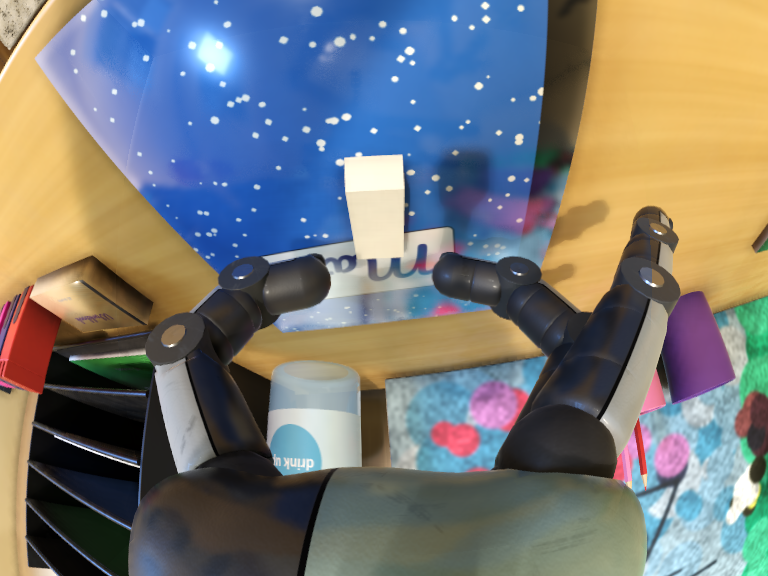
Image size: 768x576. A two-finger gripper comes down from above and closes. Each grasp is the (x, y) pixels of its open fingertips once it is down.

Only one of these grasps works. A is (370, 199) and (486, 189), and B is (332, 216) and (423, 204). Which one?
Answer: B

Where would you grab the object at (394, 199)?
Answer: [[326, 211], [427, 207]]

